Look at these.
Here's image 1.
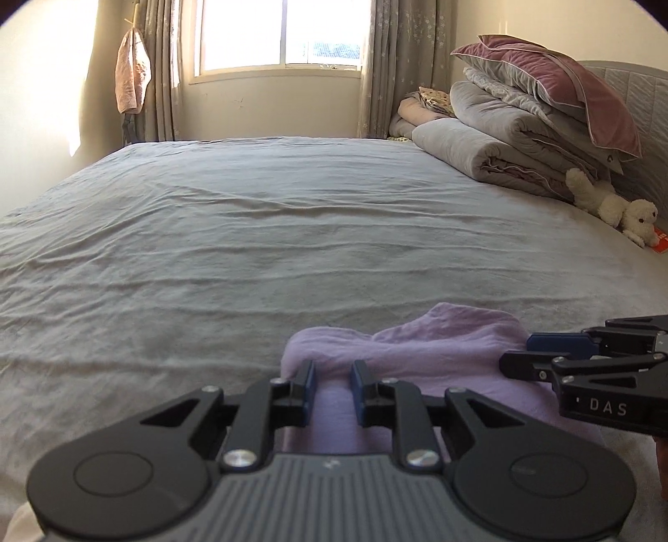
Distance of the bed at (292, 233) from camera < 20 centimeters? no
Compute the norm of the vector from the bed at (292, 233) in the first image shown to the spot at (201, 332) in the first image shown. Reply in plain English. I'd say 19.6 centimeters.
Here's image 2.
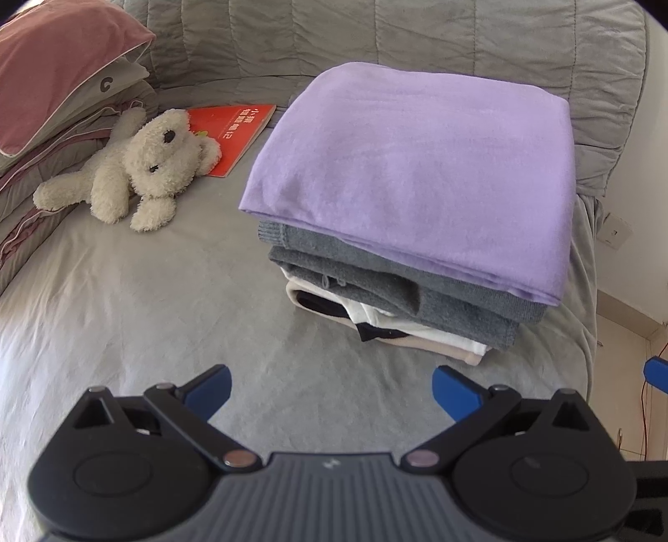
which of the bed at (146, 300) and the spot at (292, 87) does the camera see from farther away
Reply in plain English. The spot at (292, 87) is further away.
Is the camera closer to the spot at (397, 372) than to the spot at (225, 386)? no
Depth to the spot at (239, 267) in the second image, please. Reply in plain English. It's about 33.2 centimeters away.
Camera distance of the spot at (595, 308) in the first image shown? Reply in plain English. Depth: 26.8 centimeters.
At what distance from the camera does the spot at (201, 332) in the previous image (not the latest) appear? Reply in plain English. Its depth is about 21.6 centimeters.
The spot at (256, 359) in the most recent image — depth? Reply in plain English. Approximately 27.6 centimeters.
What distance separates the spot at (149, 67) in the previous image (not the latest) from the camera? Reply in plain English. That's 155.2 centimeters.
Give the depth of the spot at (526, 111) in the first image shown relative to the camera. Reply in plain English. Looks like 66.7 centimeters.
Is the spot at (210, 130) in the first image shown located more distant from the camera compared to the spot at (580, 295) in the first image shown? yes
